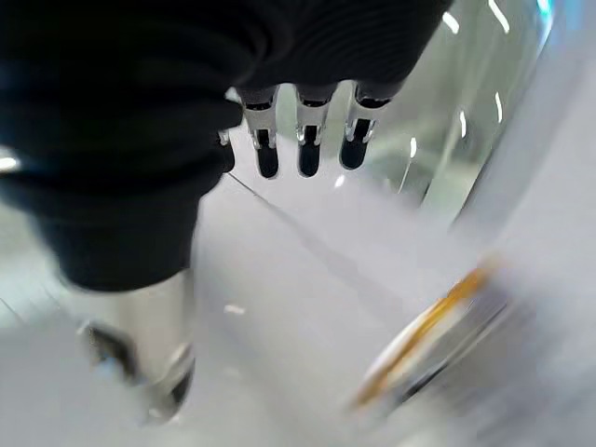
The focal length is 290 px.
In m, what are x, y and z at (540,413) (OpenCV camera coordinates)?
(0.301, 0.206, 0.341)

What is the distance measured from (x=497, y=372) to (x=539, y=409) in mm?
53

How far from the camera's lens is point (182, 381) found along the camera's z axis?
120 mm

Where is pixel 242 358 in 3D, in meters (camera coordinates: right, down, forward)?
(-0.127, 0.376, 0.925)

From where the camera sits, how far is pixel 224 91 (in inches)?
2.63

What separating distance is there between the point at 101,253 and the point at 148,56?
0.04 m

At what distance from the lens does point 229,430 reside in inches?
39.49

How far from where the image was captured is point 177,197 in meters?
0.07

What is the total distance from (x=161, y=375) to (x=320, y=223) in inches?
21.48

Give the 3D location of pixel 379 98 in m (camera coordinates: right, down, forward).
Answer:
(0.038, -0.055, 0.116)

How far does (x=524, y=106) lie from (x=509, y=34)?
72mm

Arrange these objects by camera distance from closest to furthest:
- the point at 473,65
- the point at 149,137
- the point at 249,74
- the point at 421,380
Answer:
the point at 149,137, the point at 249,74, the point at 473,65, the point at 421,380

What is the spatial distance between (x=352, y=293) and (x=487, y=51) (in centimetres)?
42.8

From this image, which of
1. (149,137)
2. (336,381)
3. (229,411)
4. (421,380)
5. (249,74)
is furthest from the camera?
(229,411)

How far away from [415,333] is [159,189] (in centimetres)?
40.1

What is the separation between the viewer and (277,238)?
78.8cm

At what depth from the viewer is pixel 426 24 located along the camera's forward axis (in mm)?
78

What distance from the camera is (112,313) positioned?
8.0cm

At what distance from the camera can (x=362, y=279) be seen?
56.5 cm

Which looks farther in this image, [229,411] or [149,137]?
[229,411]

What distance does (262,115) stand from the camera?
0.540 feet

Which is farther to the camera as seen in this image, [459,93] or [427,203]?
[427,203]

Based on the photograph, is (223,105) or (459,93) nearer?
(223,105)
